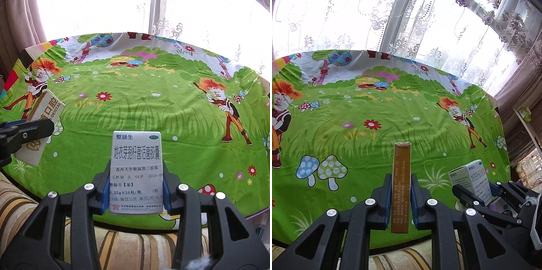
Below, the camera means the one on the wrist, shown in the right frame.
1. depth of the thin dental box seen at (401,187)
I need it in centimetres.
Around 9.6 centimetres
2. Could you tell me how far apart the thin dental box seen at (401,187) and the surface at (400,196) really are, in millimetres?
Around 7 millimetres
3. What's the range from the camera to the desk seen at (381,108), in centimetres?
Around 34.2 centimetres
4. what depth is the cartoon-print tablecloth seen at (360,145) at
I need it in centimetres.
Around 24.9 centimetres
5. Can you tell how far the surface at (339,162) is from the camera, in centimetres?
Around 20.9 centimetres
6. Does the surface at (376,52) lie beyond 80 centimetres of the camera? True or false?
False
